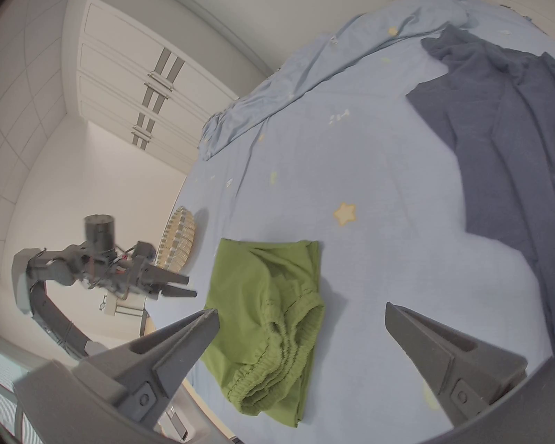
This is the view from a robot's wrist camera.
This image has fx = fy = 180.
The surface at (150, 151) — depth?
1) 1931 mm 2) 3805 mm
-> 1
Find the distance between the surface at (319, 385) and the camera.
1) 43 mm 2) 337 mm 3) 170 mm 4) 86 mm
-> 3
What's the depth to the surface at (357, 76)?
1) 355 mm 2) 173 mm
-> 1
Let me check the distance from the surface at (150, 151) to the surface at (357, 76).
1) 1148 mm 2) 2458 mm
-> 2
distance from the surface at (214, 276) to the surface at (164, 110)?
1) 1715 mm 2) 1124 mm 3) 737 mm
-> 1
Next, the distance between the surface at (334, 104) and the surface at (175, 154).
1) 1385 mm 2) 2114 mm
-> 2
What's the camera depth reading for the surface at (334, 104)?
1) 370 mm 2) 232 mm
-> 1
